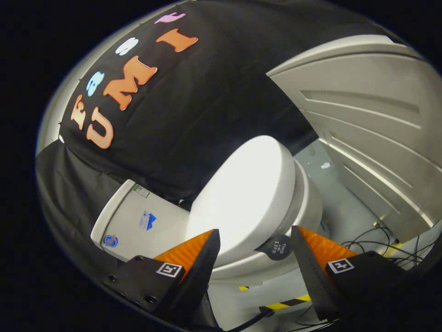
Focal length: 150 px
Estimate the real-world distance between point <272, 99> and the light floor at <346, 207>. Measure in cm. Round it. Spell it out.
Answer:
Ninety-four centimetres
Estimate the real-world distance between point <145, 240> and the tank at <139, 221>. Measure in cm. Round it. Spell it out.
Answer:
Nine centimetres
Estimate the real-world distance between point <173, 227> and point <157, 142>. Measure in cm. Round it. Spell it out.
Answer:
Eighty-two centimetres
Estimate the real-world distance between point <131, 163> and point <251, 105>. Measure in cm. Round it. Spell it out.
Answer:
One hundred twenty centimetres
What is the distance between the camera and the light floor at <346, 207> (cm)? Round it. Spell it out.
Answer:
Thirty-eight centimetres
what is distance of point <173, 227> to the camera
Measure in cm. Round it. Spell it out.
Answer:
Fifty-four centimetres
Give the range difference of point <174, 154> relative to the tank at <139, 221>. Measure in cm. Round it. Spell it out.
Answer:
Seventy-four centimetres
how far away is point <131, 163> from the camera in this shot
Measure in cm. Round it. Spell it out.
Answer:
One hundred twenty-three centimetres
